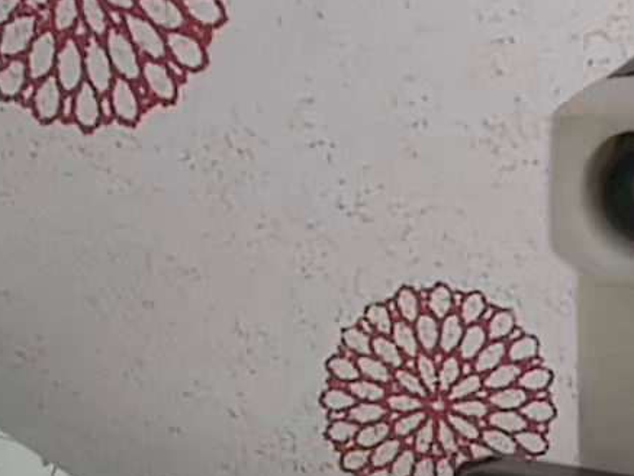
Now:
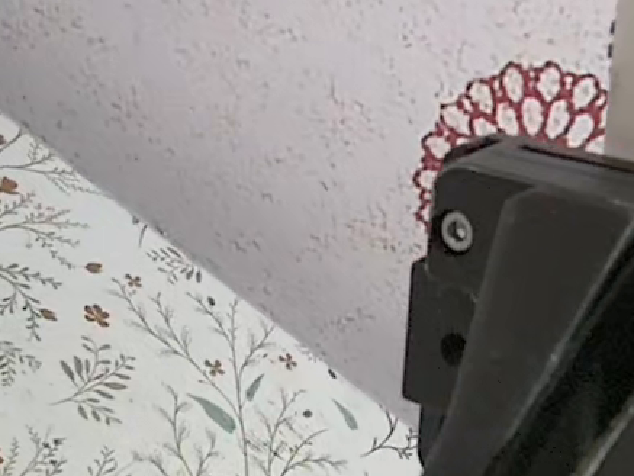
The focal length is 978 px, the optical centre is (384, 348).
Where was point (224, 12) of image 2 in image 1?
[128, 258]
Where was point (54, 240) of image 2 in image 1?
out of view
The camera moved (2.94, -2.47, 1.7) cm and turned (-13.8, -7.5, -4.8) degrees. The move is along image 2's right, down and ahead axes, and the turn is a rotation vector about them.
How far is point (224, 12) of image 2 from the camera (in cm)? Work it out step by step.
In image 1: (128, 258)
Lens distortion: small, but non-square pixels can throw off triangulation
Depth by eye ≈ 66.6 cm
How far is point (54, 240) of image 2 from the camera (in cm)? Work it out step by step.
In image 1: out of view, so can't triangulate
Depth by eye ≈ 61.7 cm
